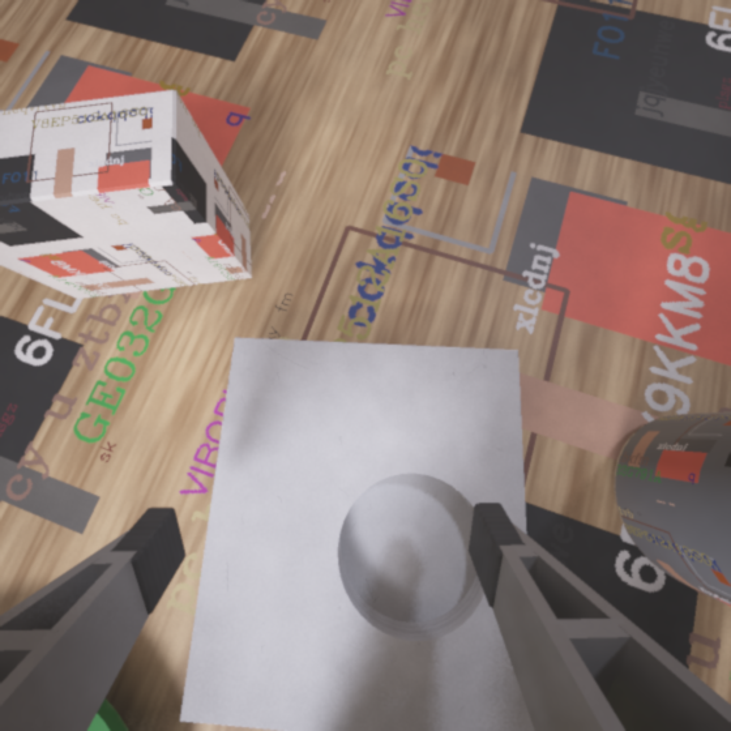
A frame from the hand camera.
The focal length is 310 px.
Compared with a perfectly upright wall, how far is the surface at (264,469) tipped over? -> 90°
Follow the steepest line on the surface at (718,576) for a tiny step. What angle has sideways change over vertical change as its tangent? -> 0°
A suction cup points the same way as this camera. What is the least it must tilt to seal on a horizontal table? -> 12°
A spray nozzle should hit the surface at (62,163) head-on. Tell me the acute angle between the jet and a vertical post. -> 0°
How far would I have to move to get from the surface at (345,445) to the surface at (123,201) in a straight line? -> 110 mm
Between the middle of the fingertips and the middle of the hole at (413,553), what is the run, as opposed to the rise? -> 31 mm
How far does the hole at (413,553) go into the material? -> 11 mm
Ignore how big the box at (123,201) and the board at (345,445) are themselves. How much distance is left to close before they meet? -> 36 mm
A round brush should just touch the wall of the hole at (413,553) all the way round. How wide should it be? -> 55 mm
